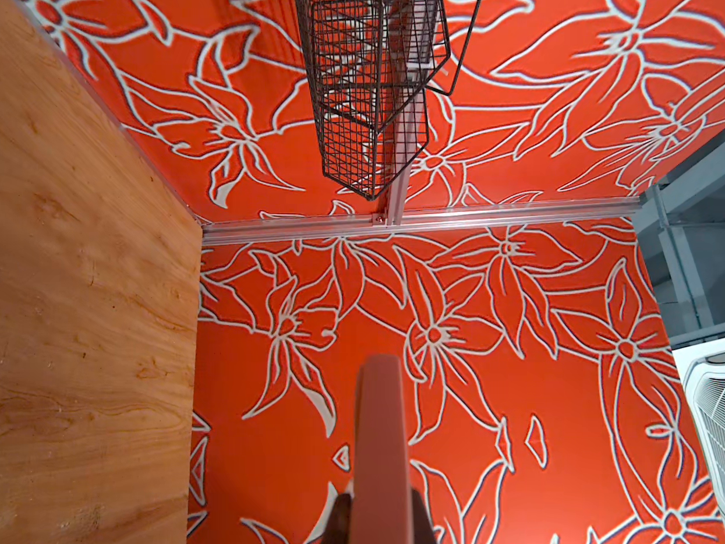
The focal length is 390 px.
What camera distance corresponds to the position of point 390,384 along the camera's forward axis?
0.09m

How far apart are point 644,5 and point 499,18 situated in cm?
16.4

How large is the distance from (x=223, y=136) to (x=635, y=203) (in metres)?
0.85

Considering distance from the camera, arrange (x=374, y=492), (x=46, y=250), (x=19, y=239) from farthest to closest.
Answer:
1. (x=46, y=250)
2. (x=19, y=239)
3. (x=374, y=492)

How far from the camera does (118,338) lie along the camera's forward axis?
1.575ft

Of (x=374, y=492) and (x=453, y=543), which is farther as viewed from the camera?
(x=453, y=543)

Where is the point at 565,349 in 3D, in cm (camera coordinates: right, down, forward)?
(40.9, 14.8, 78.0)

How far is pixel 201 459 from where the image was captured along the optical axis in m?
0.72

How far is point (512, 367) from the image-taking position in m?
0.77

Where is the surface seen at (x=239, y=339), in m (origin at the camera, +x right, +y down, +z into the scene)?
(-0.249, 0.128, 0.794)

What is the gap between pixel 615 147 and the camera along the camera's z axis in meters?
0.69

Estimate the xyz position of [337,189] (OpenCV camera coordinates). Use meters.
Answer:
(-0.047, -0.146, 0.758)

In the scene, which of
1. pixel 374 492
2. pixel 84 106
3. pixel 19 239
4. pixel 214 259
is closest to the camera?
pixel 374 492

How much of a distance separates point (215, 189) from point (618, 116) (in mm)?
681

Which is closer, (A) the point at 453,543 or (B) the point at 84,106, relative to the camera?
(B) the point at 84,106

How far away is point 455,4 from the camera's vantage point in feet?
1.41

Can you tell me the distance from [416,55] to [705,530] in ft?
2.91

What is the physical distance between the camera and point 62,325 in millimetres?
393

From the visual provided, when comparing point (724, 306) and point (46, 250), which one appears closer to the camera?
point (46, 250)

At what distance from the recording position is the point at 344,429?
73.8 cm

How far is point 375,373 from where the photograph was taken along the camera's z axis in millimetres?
90

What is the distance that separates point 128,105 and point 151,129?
0.04 m

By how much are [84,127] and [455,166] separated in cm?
54.6
